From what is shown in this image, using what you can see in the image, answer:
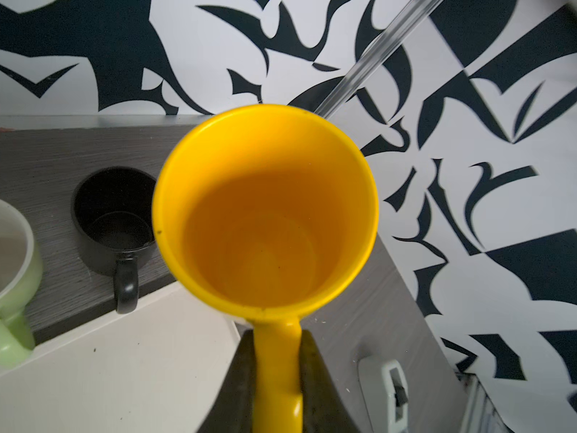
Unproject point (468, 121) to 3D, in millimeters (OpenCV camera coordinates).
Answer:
(360, -178, 500)

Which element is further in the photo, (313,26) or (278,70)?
(278,70)

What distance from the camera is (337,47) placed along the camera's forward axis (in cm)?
50.4

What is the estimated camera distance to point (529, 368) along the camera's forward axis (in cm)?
54.6

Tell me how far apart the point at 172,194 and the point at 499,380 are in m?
0.806

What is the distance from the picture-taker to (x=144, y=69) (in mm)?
324

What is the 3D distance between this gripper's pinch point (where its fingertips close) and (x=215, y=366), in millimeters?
251

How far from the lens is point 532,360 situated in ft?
1.761

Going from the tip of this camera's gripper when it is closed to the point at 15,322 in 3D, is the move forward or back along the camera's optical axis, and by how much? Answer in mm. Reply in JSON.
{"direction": "forward", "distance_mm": 88}

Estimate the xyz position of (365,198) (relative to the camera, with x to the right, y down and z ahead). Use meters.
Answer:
(0.029, -0.007, 0.092)

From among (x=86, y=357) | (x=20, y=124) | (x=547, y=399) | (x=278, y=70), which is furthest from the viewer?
(x=547, y=399)

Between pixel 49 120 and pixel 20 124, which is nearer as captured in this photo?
pixel 20 124

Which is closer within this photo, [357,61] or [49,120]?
[49,120]

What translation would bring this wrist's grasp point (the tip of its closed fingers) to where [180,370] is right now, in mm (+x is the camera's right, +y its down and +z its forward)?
(-117, 116, 180)

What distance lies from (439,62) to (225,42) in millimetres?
436

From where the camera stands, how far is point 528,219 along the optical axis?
481mm

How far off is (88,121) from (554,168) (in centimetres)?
76.1

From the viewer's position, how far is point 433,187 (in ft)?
1.881

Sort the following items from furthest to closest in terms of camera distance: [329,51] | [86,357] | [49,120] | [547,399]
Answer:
[547,399]
[329,51]
[49,120]
[86,357]

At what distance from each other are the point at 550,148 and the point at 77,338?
0.726m

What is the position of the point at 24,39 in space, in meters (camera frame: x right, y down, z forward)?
(-0.275, -0.171, 0.230)

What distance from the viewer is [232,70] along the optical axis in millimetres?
411

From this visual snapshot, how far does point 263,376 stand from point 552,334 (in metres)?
0.693

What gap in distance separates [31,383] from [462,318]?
756 mm

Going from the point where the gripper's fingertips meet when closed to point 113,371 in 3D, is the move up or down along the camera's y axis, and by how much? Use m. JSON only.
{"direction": "down", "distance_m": 0.099}

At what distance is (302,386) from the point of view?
0.067 meters

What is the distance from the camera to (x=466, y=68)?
18.91 inches
